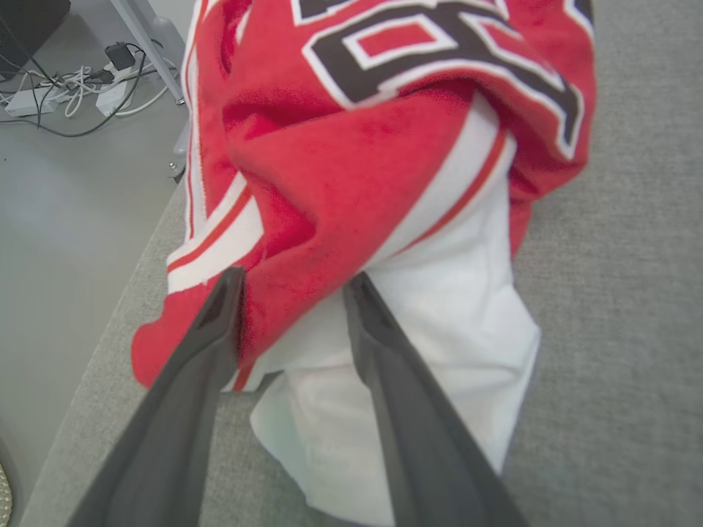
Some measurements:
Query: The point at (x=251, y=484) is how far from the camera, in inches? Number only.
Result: 4.3
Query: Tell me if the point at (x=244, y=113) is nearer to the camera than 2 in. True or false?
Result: false
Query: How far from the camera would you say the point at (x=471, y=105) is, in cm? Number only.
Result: 7.8
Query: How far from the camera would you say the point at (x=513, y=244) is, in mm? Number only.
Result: 120
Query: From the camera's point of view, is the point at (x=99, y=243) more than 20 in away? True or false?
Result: true
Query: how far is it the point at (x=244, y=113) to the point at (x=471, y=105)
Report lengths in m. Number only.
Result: 0.059
